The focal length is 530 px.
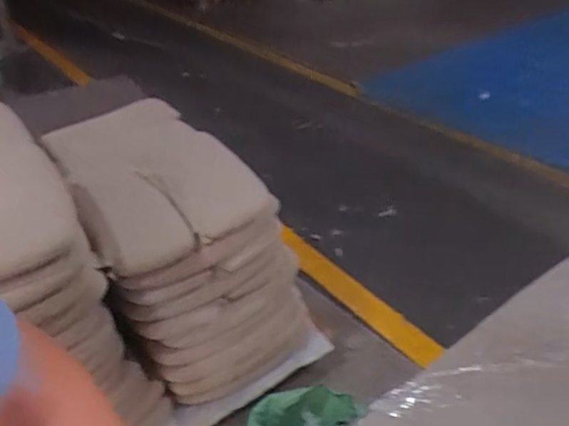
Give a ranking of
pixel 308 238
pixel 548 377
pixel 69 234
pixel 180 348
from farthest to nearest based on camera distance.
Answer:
pixel 308 238, pixel 180 348, pixel 69 234, pixel 548 377

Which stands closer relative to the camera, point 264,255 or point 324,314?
point 264,255

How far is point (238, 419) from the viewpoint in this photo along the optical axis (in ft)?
4.872

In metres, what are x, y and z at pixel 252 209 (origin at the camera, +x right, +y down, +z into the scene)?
(-0.082, -0.008, 1.344)

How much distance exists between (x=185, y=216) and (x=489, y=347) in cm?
82.0

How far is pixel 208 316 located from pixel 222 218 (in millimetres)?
267

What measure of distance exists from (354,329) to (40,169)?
1118mm

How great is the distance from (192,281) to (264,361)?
381mm

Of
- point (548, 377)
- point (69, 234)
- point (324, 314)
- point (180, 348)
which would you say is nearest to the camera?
point (548, 377)

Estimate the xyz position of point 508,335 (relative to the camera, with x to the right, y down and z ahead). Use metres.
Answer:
(0.324, 0.177, 0.770)

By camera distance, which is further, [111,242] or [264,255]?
[264,255]

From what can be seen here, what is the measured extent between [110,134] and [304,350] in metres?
0.873

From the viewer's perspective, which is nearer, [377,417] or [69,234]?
[377,417]

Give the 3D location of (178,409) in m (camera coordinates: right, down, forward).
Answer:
(-0.289, 0.536, 1.453)

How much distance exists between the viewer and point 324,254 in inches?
93.57

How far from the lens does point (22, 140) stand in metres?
1.347

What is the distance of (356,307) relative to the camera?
1964 mm

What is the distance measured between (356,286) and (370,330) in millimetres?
274

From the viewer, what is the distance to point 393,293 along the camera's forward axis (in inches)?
94.62

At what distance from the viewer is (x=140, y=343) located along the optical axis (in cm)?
137.4

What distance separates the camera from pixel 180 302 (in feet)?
4.189

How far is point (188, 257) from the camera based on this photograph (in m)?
1.276

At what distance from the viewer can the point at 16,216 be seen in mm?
1215
